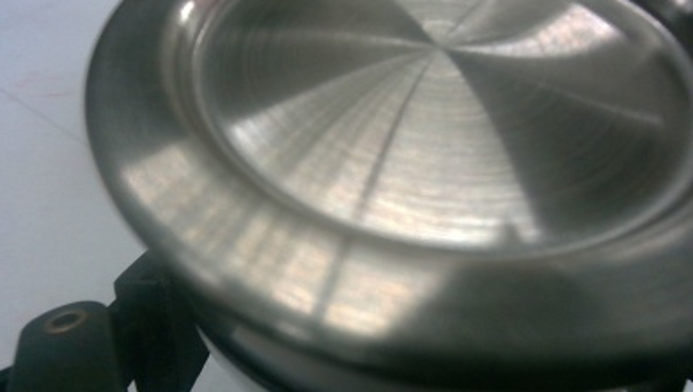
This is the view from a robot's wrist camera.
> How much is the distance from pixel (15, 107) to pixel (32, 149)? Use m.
approximately 0.057 m
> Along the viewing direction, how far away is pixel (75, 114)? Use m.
approximately 0.269 m
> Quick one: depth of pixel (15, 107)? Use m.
approximately 0.278 m
